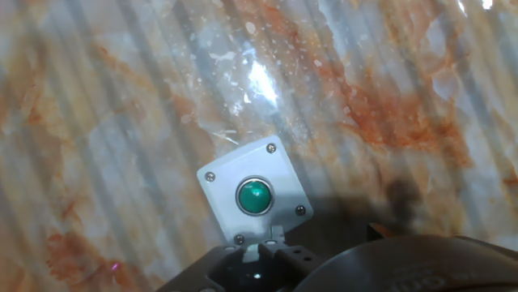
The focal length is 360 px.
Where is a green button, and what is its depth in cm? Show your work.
Position in the image: (254, 195)
Edges: (243, 185), (267, 209)
Size in pixels = √((267 − 243)² + (209 − 185)²) = 34 px
Real size ≈ 2.5 cm
Depth = focal length × real size / size in pixels = 360 × 2.5 / 34 = 26.5 cm
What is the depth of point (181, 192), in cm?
35.2
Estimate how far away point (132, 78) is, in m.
0.350
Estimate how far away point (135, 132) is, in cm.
35.1
